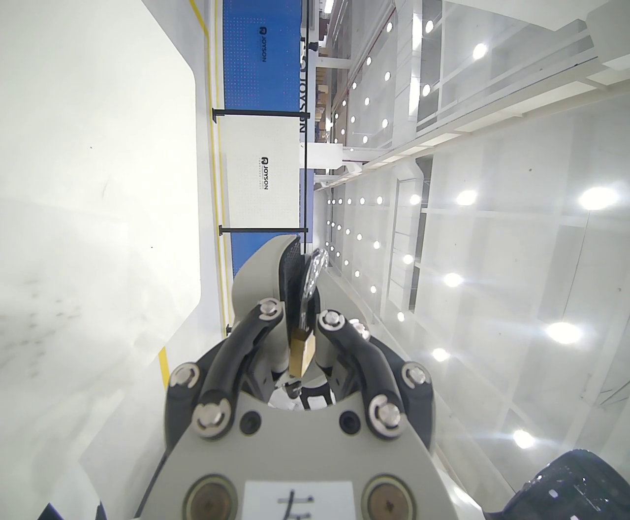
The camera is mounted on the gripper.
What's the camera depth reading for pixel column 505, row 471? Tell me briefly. 6.25 m, roughly.
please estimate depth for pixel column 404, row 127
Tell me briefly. About 9.45 m from the camera.
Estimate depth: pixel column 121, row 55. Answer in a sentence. That's 0.29 m.
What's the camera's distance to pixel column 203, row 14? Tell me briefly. Around 2.24 m.
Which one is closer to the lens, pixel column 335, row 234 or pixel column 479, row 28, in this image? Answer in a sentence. Pixel column 479, row 28 is nearer.
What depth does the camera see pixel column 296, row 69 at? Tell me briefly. Roughly 2.75 m.
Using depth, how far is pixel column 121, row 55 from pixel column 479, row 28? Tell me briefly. Roughly 11.29 m.
